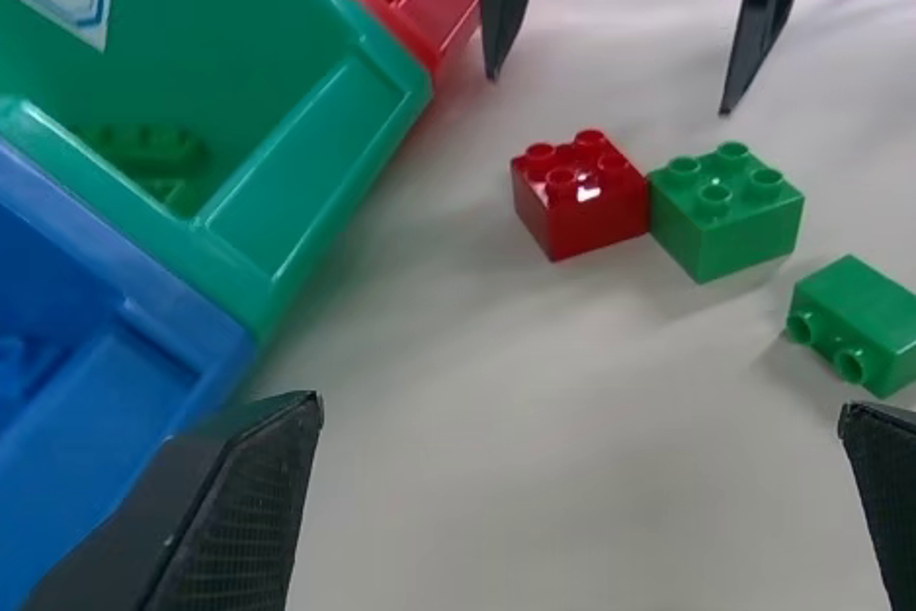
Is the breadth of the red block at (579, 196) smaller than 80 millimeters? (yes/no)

Yes.

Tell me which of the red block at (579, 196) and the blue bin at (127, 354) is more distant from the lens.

The red block.

